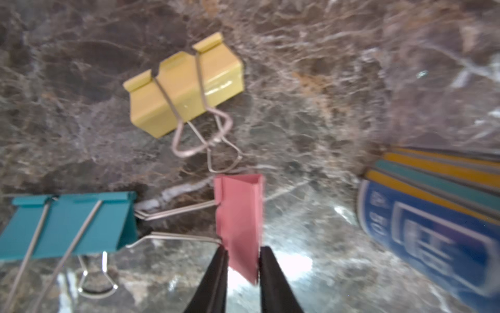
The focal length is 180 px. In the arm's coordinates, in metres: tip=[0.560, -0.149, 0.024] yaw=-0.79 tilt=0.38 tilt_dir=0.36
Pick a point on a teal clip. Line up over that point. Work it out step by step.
Teal clip: at (112, 229)
Going straight down, the gripper lands at: (244, 255)
Offset right in the picture ≈ -0.063 m
Offset up in the picture ≈ 0.020 m
Picture right, in the arm's axes = (cos(yaw), sin(yaw)) = (cos(-0.79), sin(-0.79)) = (0.704, -0.710)
Picture up, in the arm's axes = (-sin(yaw), cos(yaw)) = (0.710, 0.704)
Move = offset right · picture right + offset up · picture up = -0.063 · (0.704, -0.710) + 0.020 · (0.710, 0.704) = (-0.030, 0.059) m
Goal = tip + move = (0.560, -0.149) + (-0.030, 0.059) = (0.530, -0.090) m
Distance to move = √((-0.030)² + 0.059²) = 0.066 m
Lined up before the move (within 0.02 m)? 0.066 ≥ 0.02, so no
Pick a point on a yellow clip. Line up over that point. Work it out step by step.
Yellow clip: at (151, 114)
Going straight down, the gripper lands at: (244, 255)
Offset right in the picture ≈ -0.039 m
Offset up in the picture ≈ 0.068 m
Picture right, in the arm's axes = (cos(yaw), sin(yaw)) = (cos(-0.79), sin(-0.79)) = (0.704, -0.710)
Picture up, in the arm's axes = (-sin(yaw), cos(yaw)) = (0.710, 0.704)
Move = offset right · picture right + offset up · picture up = -0.039 · (0.704, -0.710) + 0.068 · (0.710, 0.704) = (0.021, 0.076) m
Goal = tip + move = (0.560, -0.149) + (0.021, 0.076) = (0.581, -0.073) m
Distance to move = √(0.021² + 0.076²) = 0.079 m
Lined up before the move (within 0.02 m)? 0.079 ≥ 0.02, so no
